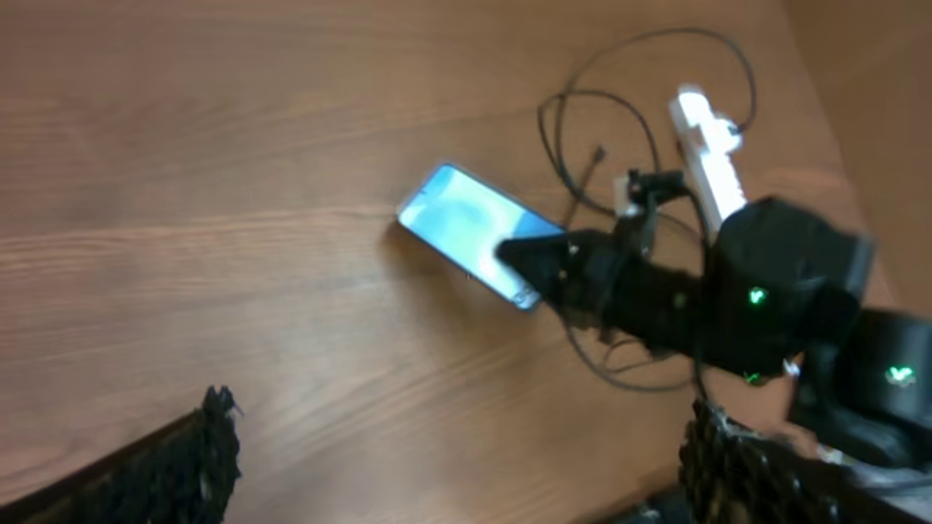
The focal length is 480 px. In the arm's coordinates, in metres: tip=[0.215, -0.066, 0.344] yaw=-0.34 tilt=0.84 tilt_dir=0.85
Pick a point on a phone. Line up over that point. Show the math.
Phone: pixel (457, 211)
Where the gripper would land: (305, 413)
Gap right in the picture ≈ 0.104 m
Gap up in the picture ≈ 0.174 m
Picture right, in the arm's axes = (cos(yaw), sin(yaw)) = (cos(-0.34), sin(-0.34)) = (0.943, -0.333)
Picture up, in the arm's axes = (-sin(yaw), cos(yaw)) = (0.333, 0.943)
Move = gap right × picture right + gap up × picture up = 0.104 × (0.943, -0.333) + 0.174 × (0.333, 0.943) = (0.156, 0.129) m
Target = tip + move = (0.215, -0.066) + (0.156, 0.129) = (0.371, 0.063) m
Length of the move = √(0.156² + 0.129²) = 0.202 m
Lined up already (within 0.02 m)? 0.202 ≥ 0.02, so no
